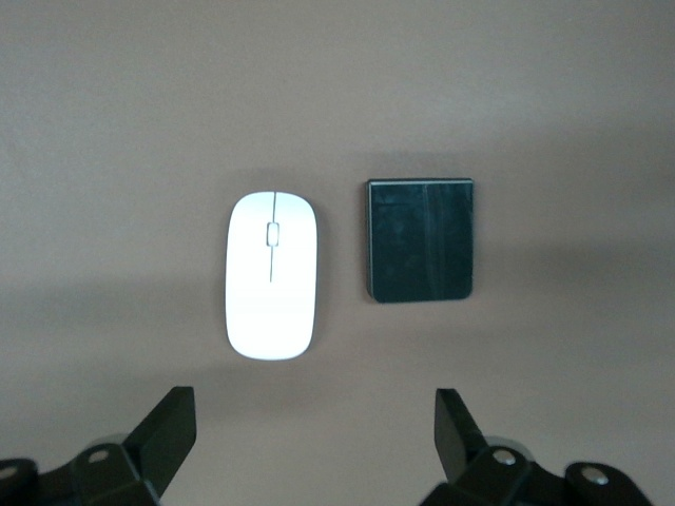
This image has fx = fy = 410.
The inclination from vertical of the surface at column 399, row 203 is 90 degrees.
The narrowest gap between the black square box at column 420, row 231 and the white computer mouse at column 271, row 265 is 4cm.
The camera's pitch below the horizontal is 83 degrees.
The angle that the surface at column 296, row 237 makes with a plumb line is 83 degrees.
